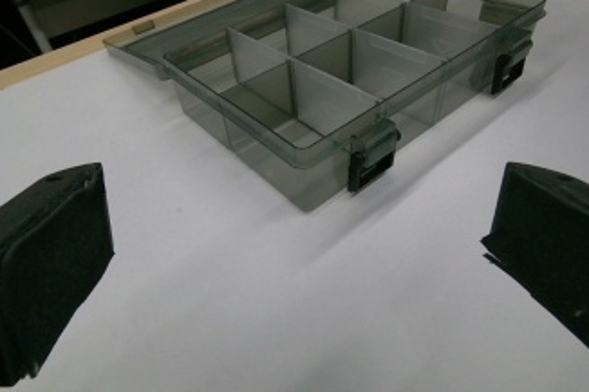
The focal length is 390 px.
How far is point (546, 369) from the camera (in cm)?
12.8
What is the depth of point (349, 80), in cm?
25.2
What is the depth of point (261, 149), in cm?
19.3
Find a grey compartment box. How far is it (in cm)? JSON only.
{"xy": [311, 87], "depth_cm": 21.2}
